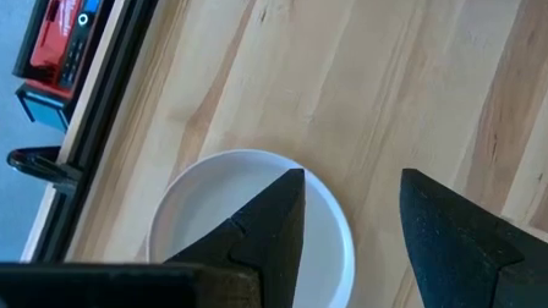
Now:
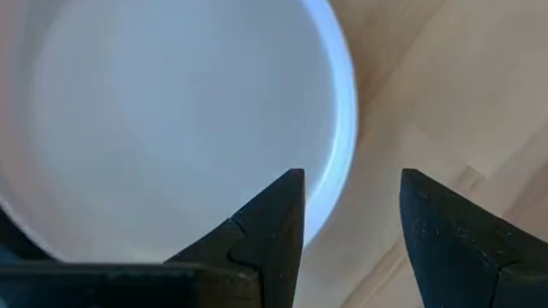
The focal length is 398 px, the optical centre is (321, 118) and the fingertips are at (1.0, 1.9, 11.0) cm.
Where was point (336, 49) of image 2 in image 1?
[342, 222]
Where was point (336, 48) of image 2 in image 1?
[342, 221]
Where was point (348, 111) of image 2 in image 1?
[350, 250]
